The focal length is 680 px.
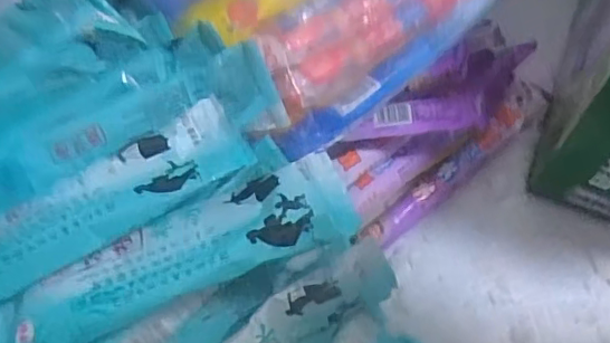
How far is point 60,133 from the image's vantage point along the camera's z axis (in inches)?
16.25

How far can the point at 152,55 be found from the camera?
0.436 meters

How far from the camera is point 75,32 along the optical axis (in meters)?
0.439

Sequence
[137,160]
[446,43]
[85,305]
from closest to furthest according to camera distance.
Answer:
[85,305]
[137,160]
[446,43]

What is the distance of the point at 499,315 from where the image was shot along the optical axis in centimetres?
58.3

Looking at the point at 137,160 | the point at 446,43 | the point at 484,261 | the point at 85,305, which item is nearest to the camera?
the point at 85,305

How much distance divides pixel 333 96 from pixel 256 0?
9.2 centimetres

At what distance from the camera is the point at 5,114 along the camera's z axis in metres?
0.410

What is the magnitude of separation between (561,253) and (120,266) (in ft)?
1.327

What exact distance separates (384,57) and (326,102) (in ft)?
0.206

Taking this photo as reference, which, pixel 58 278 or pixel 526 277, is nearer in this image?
pixel 58 278

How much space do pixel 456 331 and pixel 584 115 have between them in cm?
20.7

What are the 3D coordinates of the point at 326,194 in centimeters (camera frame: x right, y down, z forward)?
(1.2, 1.3, 37.9)

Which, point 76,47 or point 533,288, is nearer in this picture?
point 76,47

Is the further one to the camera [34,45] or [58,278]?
[34,45]

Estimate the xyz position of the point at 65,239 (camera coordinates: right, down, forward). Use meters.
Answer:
(-0.130, 0.037, 0.375)

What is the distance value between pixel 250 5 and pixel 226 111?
109 millimetres

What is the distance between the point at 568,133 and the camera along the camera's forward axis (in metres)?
0.533

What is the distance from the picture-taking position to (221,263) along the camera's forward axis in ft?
1.186

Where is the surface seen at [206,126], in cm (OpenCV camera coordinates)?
(-6.0, -2.8, 41.3)

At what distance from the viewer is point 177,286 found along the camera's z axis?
1.186 feet

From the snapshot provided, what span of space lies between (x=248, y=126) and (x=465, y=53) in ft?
0.724

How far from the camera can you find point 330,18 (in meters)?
0.500
